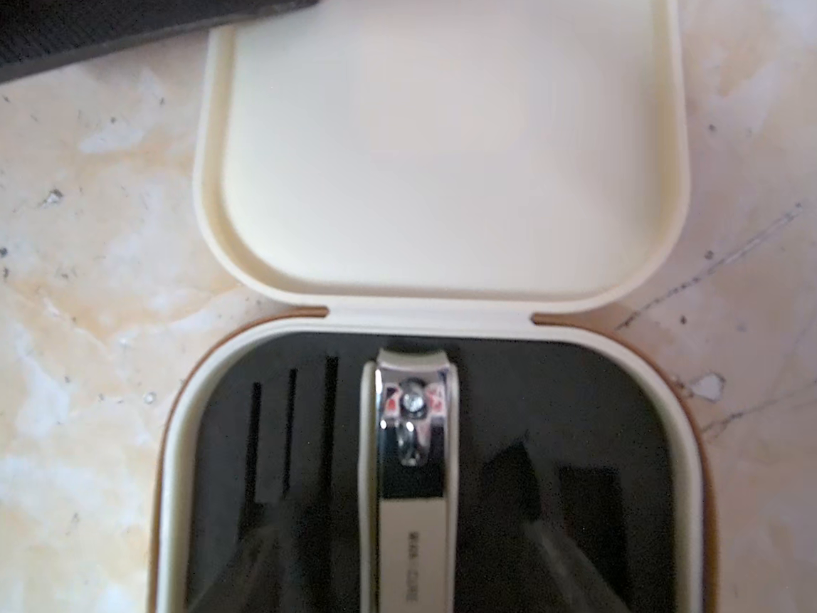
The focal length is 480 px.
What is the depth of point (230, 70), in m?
0.120
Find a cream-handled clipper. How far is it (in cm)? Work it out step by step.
Pixel: (409, 418)
Endpoints: (361, 540), (454, 541)
Size in pixels = √((454 - 361)² + (541 - 540)²) = 93 px
Actual size ≈ 1.9 cm
Distance from the camera = focal length · actual size / size in pixels = 480 · 1.9 / 93 = 9.8 cm
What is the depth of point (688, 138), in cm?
11.6
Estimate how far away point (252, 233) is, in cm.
11.5
